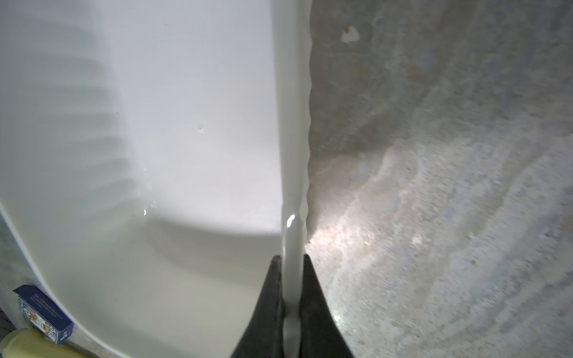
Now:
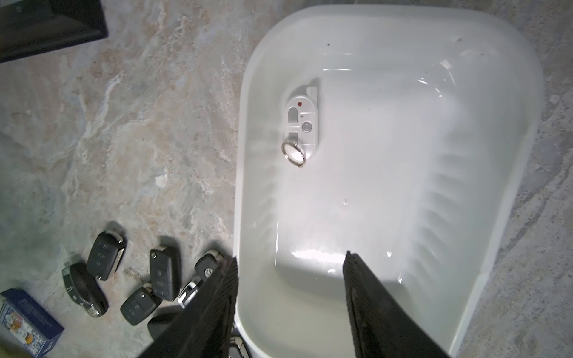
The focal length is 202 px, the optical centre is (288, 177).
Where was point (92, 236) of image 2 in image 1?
hidden
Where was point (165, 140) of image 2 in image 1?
hidden
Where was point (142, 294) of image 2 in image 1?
hidden
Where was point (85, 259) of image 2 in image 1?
hidden
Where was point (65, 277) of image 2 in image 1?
hidden
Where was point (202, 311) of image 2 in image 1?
on the gripper
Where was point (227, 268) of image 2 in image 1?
on the gripper
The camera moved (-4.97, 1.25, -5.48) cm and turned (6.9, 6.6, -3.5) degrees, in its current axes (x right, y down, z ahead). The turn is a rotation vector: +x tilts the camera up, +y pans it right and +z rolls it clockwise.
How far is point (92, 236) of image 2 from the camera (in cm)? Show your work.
Same point in image 1: hidden, so can't triangulate
Depth: about 24.9 cm
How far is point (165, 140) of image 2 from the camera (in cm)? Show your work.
Same point in image 1: hidden, so can't triangulate
Depth: about 21.5 cm
